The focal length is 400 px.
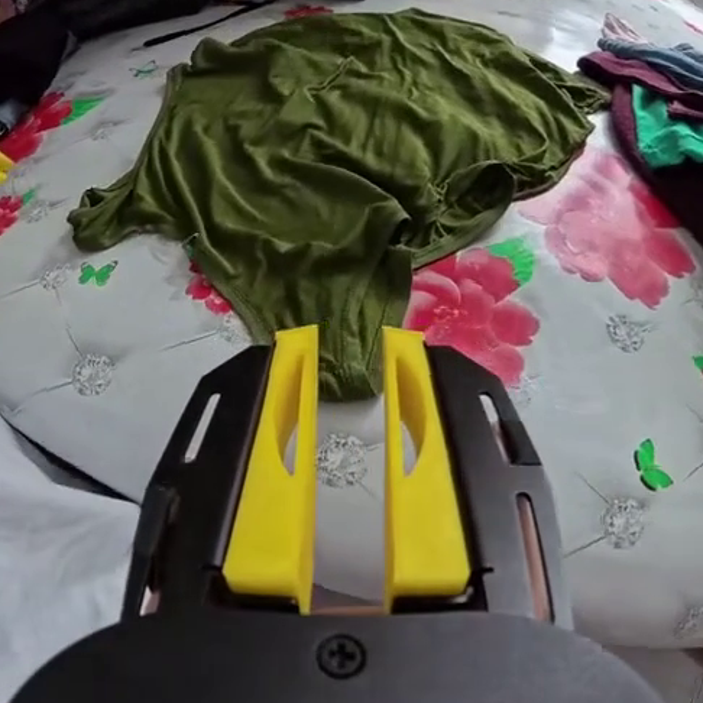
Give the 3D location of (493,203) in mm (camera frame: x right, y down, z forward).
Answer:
(135, -137, 354)

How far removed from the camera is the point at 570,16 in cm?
63.0

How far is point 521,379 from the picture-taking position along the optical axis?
0.295 m

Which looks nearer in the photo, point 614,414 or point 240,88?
point 614,414

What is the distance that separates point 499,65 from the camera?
0.465 meters

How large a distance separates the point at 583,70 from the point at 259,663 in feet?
2.536

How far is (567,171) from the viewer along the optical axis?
1.291 ft

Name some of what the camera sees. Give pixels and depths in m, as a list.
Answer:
- flowered bed (585, 444): 0.270 m

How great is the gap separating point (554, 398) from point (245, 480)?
0.905 feet

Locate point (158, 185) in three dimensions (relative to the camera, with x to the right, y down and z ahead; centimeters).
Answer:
(-20.0, -17.3, 37.2)

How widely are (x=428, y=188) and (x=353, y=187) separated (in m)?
0.070

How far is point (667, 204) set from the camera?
0.374 metres

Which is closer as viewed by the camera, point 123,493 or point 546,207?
point 123,493

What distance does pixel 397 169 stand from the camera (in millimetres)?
365

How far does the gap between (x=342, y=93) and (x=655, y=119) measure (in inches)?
16.53

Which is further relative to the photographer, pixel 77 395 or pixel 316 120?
pixel 316 120

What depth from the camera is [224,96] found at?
0.445 m

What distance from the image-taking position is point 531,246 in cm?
34.7
